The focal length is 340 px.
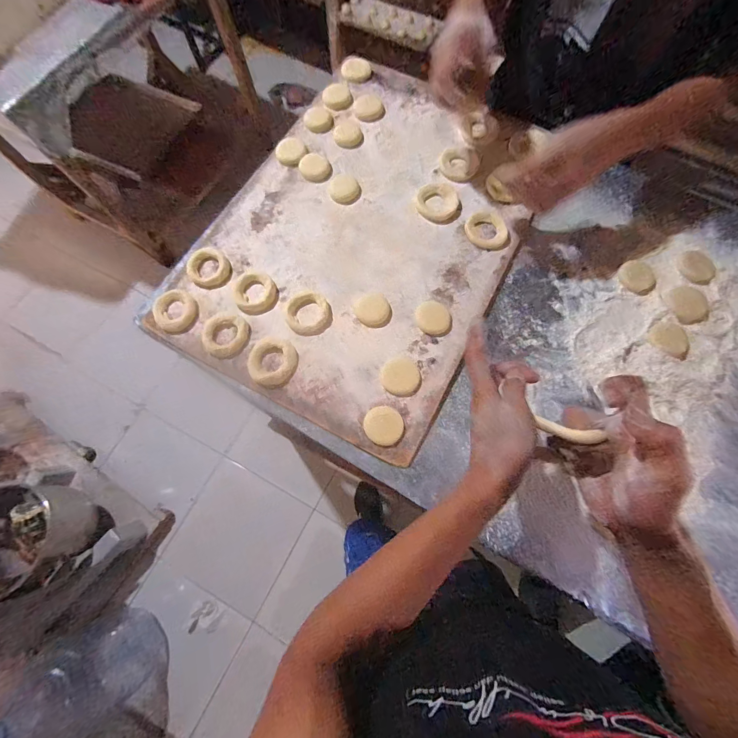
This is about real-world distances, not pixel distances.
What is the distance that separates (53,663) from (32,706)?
9.0 centimetres

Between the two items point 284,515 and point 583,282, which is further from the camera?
point 284,515

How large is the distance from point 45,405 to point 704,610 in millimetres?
1982

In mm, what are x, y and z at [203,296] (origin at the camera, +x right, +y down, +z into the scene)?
(-243, -106, 505)

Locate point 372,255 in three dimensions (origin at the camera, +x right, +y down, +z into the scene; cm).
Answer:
(0.5, -17.2, 52.2)

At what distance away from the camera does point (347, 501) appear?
1287 millimetres

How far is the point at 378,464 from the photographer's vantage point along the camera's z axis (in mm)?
435

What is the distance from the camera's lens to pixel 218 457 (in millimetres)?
1414

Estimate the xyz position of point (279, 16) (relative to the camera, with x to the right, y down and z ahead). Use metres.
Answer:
(-0.493, -1.951, 1.907)

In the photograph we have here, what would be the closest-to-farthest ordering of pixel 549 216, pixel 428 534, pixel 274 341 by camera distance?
pixel 428 534, pixel 274 341, pixel 549 216

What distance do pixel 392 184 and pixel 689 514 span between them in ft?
1.982

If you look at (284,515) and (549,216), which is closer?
(549,216)

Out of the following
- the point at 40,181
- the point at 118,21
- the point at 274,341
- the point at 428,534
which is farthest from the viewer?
the point at 40,181

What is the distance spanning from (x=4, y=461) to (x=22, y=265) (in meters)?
0.897

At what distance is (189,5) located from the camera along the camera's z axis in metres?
1.817

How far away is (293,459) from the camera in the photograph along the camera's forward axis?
1.335m

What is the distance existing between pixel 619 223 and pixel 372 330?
0.434 metres

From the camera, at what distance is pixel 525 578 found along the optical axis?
0.393 metres

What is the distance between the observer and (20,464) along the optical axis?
1241mm

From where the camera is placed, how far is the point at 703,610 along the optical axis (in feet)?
0.831

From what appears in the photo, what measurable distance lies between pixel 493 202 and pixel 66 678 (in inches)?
62.27

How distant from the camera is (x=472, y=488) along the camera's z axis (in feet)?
0.976

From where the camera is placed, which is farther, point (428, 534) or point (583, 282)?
point (583, 282)
